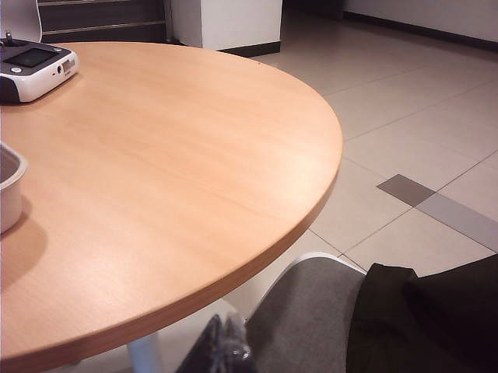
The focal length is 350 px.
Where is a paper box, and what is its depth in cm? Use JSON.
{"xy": [9, 187], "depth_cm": 27.6}
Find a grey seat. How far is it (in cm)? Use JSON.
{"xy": [311, 318], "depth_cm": 57.7}
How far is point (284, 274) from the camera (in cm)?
65.1
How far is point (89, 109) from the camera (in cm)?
51.9
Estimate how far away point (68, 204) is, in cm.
33.8
